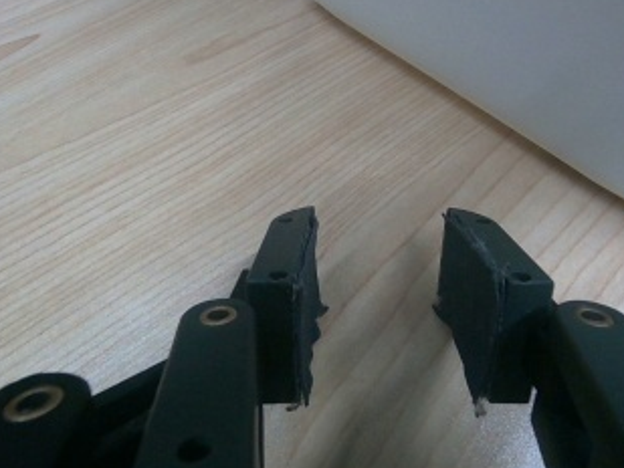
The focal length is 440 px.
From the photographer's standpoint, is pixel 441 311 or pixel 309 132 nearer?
pixel 441 311

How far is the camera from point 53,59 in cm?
16.7

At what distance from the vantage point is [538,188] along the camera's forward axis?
123 mm

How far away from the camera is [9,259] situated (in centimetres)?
12.4

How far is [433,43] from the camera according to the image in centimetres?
13.1

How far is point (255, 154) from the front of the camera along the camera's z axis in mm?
136

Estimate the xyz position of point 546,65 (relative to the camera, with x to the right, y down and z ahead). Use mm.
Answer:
(59, -42, 105)

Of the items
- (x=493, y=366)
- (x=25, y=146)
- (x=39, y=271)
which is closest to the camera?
(x=493, y=366)

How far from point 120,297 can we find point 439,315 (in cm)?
8.1

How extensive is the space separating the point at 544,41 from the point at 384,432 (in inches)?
3.88

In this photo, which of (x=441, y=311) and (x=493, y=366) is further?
(x=441, y=311)

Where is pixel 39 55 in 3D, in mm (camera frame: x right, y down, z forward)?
(-101, -67, 169)

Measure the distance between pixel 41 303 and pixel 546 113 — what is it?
0.464 ft

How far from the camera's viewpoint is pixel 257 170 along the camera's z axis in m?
0.133

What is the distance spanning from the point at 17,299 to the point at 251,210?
0.209ft

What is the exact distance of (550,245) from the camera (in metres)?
0.113

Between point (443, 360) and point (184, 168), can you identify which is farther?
point (184, 168)

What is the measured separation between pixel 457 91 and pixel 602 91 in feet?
0.149

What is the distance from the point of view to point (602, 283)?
107 millimetres

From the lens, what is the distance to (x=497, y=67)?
0.118m

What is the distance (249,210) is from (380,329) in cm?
5.0

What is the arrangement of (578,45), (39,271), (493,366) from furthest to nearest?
(39,271), (578,45), (493,366)

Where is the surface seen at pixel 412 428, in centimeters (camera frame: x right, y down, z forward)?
(2.2, 4.2, 9.4)
